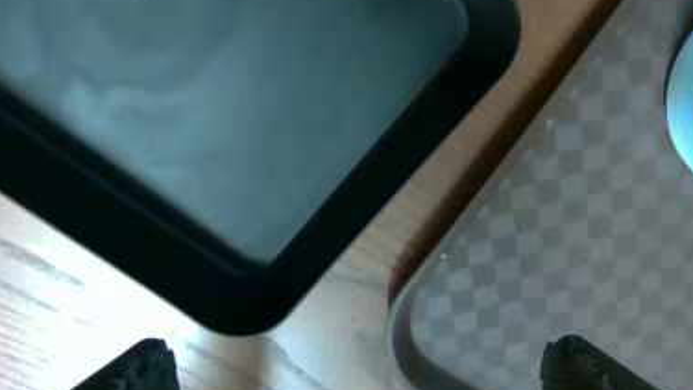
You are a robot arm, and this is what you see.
Please report the distance between the fingertips and the black tray at <233, 283>. Report lengths in centimetres. Format: JSON
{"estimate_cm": 20.5}
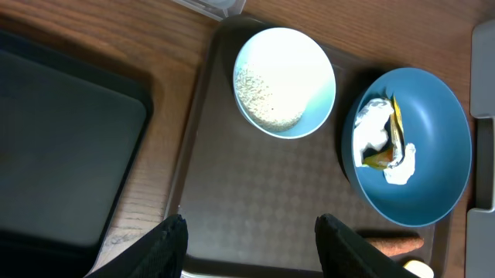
Please report the distance between the fingertips and the brown tray at <258, 181>. Report lengths in centimetres. Format: JSON
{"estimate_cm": 20.8}
